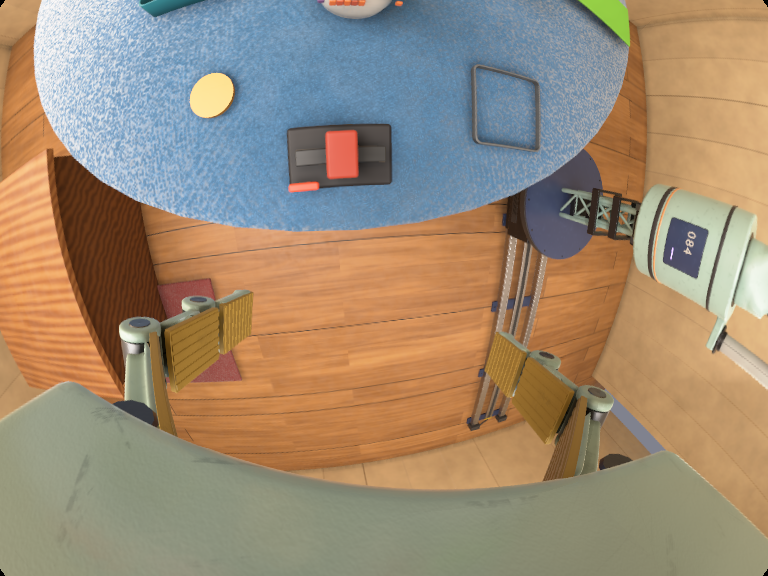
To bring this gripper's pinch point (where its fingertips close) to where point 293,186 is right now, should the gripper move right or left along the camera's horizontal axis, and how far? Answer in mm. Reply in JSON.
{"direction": "left", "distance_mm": 97}

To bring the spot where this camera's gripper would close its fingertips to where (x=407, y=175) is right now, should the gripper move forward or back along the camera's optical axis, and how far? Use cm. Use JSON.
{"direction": "forward", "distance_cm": 15.6}

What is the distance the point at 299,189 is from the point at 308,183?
13mm

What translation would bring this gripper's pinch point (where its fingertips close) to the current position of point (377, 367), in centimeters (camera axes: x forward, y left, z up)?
(120.0, 2.5, -36.5)

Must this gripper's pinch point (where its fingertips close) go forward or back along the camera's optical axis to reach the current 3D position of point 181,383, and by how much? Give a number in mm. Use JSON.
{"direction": "back", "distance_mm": 90}

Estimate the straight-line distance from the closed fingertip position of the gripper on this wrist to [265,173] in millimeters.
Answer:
251

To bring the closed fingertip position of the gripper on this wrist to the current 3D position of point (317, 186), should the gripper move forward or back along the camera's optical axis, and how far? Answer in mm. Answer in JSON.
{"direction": "forward", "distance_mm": 116}

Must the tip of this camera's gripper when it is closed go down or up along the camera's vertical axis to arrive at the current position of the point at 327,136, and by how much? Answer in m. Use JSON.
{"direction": "up", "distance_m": 0.200}

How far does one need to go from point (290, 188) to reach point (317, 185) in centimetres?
3.2

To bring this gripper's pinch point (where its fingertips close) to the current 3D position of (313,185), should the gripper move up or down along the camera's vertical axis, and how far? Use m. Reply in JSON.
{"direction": "up", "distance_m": 0.151}

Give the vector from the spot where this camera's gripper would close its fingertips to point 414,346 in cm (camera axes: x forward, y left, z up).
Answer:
(119.4, -15.8, -25.6)

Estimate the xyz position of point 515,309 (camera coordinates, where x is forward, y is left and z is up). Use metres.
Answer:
(1.410, -0.698, -0.114)

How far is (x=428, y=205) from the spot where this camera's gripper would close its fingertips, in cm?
23.9

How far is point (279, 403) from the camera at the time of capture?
137.3cm

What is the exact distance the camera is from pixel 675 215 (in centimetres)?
43.6

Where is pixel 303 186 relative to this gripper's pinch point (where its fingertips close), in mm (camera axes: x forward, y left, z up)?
(112, 85, 150)

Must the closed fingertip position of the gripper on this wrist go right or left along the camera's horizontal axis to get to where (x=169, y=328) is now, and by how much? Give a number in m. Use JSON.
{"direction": "left", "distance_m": 0.087}

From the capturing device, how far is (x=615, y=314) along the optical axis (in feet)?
5.728

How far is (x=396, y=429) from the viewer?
164.1cm
